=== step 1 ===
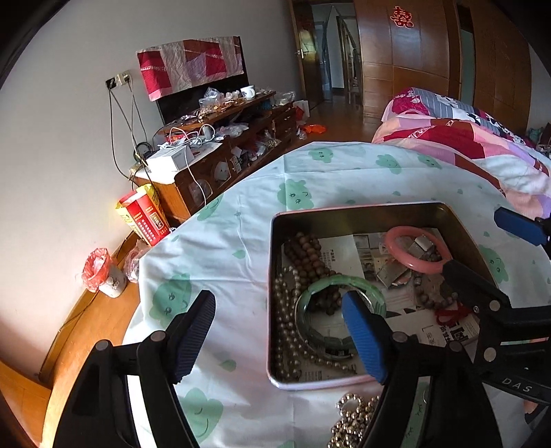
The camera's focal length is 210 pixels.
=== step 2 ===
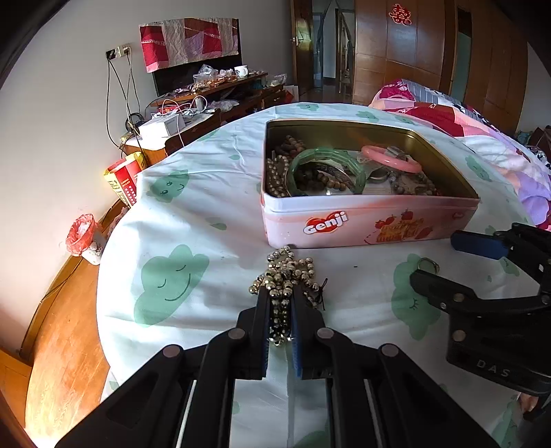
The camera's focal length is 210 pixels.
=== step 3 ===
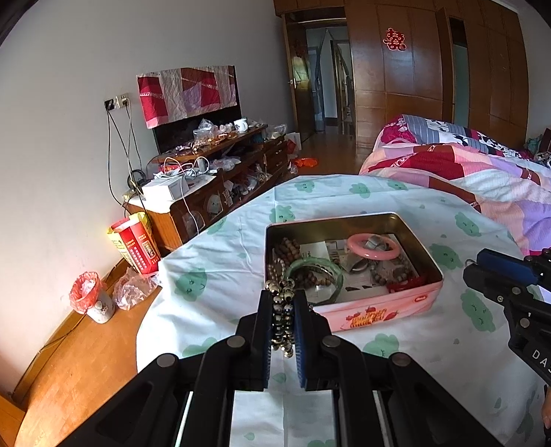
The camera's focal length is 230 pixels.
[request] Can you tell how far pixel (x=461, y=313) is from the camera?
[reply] about 19.1 centimeters
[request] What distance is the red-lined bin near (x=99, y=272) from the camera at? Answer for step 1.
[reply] about 79.7 centimeters
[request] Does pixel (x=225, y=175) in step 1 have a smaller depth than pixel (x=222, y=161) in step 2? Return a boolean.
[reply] false
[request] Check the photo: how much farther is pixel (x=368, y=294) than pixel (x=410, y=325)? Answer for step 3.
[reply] about 4.9 centimeters
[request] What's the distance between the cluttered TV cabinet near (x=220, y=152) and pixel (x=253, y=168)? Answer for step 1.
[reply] about 36.3 centimeters
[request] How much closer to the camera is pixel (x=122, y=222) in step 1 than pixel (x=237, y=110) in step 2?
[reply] 16.8 centimeters
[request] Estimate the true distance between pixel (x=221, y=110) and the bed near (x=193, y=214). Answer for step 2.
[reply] about 126.8 centimeters
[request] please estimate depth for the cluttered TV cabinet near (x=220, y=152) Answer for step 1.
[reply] about 112.1 centimeters
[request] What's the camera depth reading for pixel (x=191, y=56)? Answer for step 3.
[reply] about 136.4 centimeters
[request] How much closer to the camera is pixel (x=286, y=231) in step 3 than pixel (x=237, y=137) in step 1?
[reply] 90.9 centimeters
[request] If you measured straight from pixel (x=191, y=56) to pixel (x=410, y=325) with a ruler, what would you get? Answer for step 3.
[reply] about 202.8 centimeters
